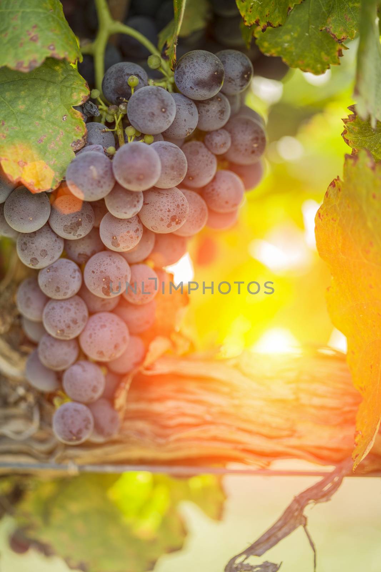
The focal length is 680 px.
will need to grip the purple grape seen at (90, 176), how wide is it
1.4 cm
